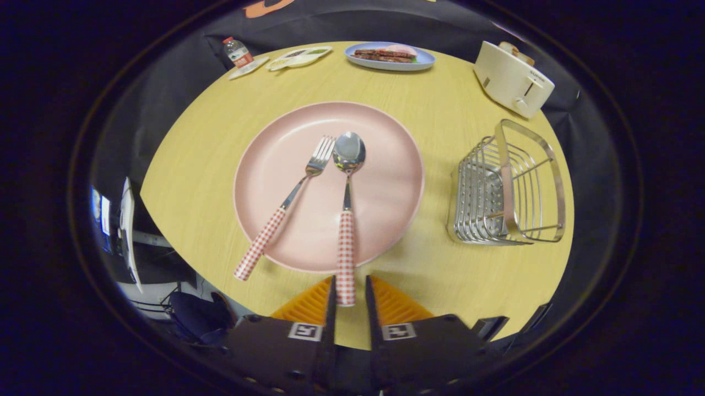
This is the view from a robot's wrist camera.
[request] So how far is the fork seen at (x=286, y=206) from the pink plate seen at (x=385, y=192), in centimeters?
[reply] 9.5
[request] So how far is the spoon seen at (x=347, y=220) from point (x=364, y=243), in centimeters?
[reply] 2.8
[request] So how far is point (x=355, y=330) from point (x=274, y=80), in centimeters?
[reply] 51.3
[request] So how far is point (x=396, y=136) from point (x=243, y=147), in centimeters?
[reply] 20.4
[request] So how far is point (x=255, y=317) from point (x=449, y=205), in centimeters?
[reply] 19.2
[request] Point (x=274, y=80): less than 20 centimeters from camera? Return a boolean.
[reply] False
